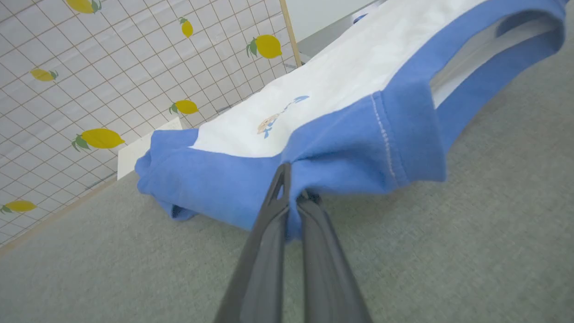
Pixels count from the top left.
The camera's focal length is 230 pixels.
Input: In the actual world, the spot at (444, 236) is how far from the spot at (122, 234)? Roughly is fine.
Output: 257 mm
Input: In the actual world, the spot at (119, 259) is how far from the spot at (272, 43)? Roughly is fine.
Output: 736 mm
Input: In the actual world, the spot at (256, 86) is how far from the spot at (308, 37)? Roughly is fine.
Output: 409 mm
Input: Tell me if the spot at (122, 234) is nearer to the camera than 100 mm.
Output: No
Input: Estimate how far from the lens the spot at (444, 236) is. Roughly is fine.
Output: 133 mm
